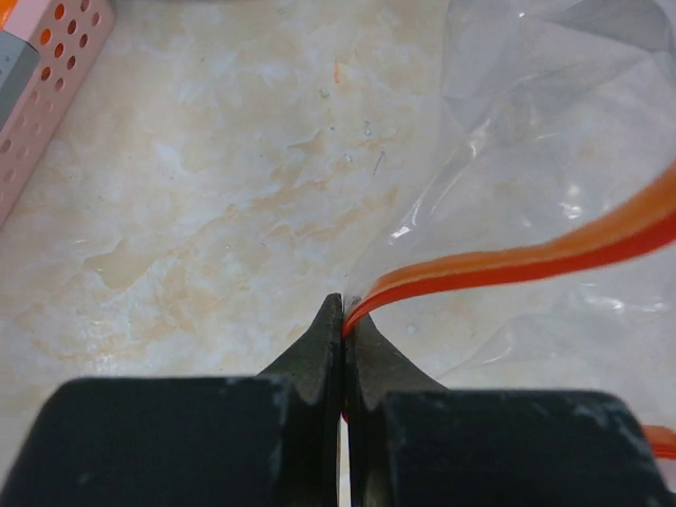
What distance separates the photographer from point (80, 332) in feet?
0.848

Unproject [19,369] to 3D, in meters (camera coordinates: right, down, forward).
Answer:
(-0.201, 0.071, 0.253)

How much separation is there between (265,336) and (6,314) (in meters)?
0.158

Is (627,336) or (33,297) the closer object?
(33,297)

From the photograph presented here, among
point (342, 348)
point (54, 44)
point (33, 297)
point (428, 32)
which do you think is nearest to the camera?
point (342, 348)

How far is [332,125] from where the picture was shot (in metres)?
0.286

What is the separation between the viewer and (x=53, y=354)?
0.839 feet

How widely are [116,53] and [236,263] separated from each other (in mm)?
154

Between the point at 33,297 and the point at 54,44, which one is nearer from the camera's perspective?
the point at 54,44

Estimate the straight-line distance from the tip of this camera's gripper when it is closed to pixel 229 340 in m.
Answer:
0.152

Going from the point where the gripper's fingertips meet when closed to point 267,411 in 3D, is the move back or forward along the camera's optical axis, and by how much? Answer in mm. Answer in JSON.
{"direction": "back", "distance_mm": 114}

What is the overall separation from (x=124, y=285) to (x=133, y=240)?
30mm

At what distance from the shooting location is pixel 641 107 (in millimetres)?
324

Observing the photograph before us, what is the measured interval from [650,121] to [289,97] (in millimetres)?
285

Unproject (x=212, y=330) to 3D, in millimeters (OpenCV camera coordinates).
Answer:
(-86, 50, 272)

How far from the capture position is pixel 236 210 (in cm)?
27.5

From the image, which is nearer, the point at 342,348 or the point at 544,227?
the point at 342,348

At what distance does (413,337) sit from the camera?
296 millimetres

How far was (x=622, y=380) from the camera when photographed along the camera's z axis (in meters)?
0.327

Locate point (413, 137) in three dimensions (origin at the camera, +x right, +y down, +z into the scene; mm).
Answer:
(50, -83, 296)

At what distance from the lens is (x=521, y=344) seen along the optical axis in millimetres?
311

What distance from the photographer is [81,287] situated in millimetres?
258

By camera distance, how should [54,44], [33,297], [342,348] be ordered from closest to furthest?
[342,348] → [54,44] → [33,297]

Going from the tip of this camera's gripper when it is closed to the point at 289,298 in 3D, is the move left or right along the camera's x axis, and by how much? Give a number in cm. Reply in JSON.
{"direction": "left", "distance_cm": 3.7}

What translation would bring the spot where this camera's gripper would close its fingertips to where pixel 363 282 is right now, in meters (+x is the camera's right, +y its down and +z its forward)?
(0.013, 0.001, 0.142)

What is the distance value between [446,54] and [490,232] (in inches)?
5.30

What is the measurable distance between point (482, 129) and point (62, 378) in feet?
1.082
